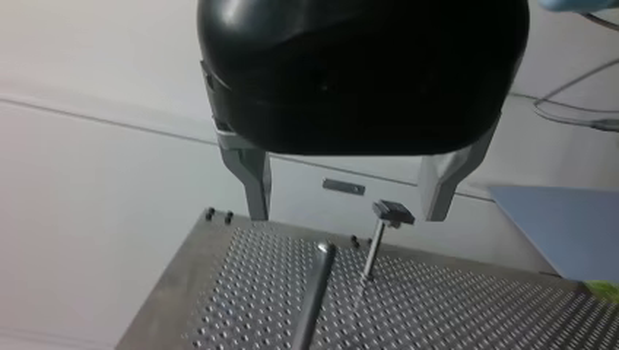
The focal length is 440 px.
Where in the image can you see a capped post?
(373, 253)

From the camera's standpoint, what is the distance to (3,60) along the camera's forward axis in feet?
4.285

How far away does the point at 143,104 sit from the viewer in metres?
1.334

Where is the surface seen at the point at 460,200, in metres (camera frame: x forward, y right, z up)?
(1.224, 0.402, -0.032)

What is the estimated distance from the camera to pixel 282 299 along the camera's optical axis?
498mm

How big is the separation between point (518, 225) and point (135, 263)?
1016 mm

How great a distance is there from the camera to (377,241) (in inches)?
23.58

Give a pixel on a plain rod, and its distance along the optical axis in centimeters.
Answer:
(314, 299), 25.6 centimeters

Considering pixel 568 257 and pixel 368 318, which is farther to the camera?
pixel 568 257

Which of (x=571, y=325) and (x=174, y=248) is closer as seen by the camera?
(x=571, y=325)

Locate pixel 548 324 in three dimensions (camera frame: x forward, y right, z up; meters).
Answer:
(0.597, 0.313, -0.182)

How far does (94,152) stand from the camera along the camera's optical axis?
1.150 metres

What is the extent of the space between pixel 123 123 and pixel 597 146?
1438 millimetres

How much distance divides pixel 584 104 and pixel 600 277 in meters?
0.780

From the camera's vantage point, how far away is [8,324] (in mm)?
1282

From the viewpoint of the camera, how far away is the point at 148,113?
1.296 m

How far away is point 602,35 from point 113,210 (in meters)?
1.530

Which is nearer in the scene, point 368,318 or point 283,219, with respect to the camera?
point 368,318

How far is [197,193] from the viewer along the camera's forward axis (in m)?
1.190
